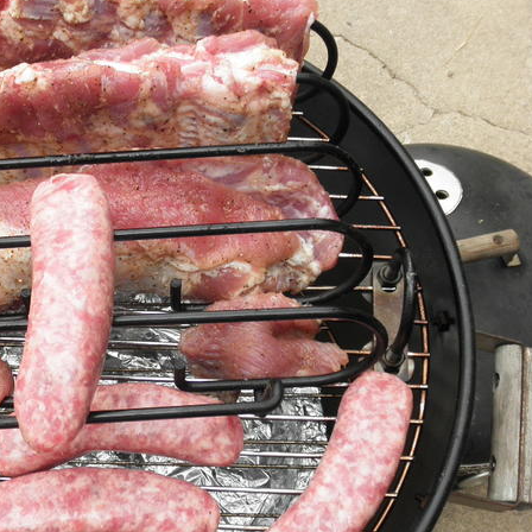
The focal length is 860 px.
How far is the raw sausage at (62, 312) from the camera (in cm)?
41.1
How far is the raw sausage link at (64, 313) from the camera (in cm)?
41.1
